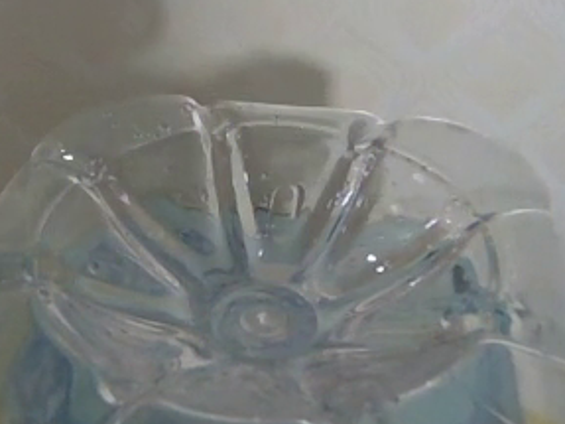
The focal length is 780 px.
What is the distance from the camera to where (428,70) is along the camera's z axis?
0.986ft

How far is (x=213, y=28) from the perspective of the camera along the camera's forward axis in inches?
11.34

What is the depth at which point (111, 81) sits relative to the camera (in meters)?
0.305

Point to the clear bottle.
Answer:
[252,399]

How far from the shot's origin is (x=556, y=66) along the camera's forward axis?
299 mm

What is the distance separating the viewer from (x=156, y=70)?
0.301m

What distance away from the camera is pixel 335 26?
0.942 feet

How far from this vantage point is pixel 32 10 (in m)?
0.283
